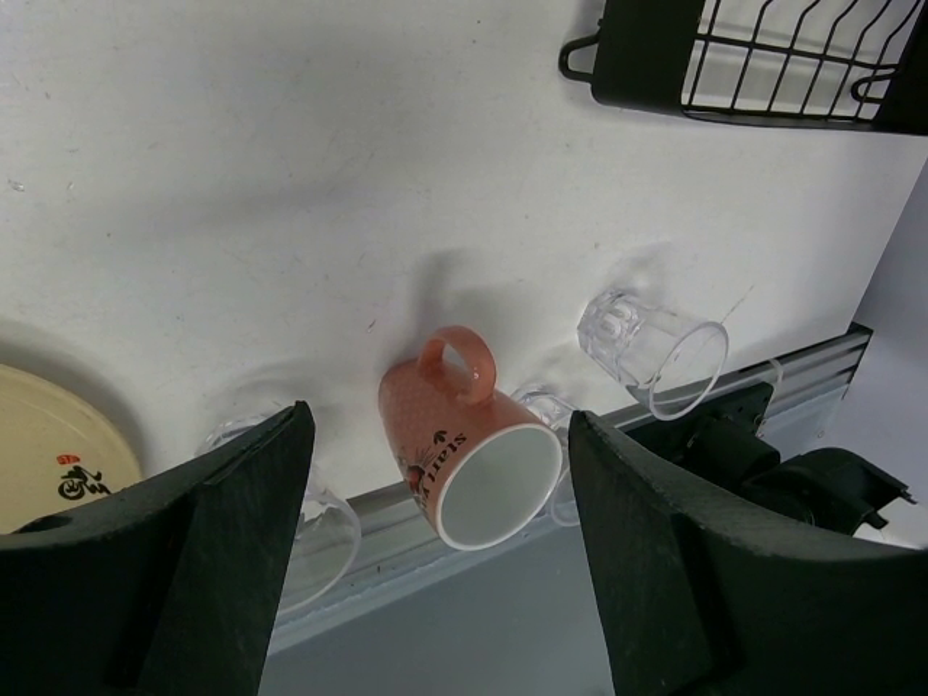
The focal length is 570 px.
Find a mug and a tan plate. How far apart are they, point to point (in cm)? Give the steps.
Mug: at (474, 435), depth ≈ 23.6 cm
Tan plate: at (65, 457), depth ≈ 22.8 cm
Offset across the image ≈ 16.6 cm
Depth offset = 23.6 − 22.8 = 0.8 cm
Distance = √(offset across the image² + depth offset²) = √(16.6² + 0.8²) = 16.6 cm
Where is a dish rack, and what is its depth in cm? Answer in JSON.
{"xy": [809, 64], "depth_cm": 35.3}
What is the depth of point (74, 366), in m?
0.219
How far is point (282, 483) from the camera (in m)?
0.125
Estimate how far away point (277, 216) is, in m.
0.234
